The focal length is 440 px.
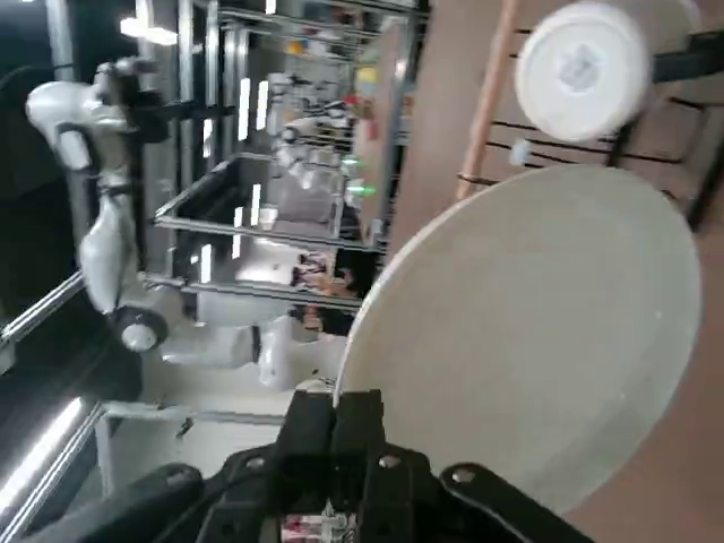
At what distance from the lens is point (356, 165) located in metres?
3.222

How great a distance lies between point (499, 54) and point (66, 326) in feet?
17.375

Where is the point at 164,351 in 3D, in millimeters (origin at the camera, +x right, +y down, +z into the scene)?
(-482, 180, 1045)

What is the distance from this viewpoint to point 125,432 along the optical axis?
5184 millimetres

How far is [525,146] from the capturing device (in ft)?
1.055

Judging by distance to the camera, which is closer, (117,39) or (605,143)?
(605,143)

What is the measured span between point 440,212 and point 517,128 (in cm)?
41.4

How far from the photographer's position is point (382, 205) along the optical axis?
86.75 inches

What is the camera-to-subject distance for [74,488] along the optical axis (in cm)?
428.8

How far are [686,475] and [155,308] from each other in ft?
3.208

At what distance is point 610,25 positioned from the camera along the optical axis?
26.3 centimetres

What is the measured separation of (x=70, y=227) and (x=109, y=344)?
1708 mm

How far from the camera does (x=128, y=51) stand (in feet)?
13.438

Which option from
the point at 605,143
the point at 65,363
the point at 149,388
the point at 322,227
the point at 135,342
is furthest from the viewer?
the point at 322,227

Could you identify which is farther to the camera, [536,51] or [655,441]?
[655,441]

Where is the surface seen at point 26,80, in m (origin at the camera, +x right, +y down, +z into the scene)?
(-2.428, -1.401, 3.113)

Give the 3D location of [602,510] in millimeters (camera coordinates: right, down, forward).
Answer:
(227, 225, 416)

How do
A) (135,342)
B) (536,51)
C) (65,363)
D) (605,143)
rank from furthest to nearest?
(65,363)
(135,342)
(605,143)
(536,51)

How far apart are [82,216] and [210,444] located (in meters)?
4.326

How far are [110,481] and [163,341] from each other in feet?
5.162

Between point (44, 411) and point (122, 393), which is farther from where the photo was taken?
point (122, 393)

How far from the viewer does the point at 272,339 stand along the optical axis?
3.567ft

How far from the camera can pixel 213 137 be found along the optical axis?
16.892 ft
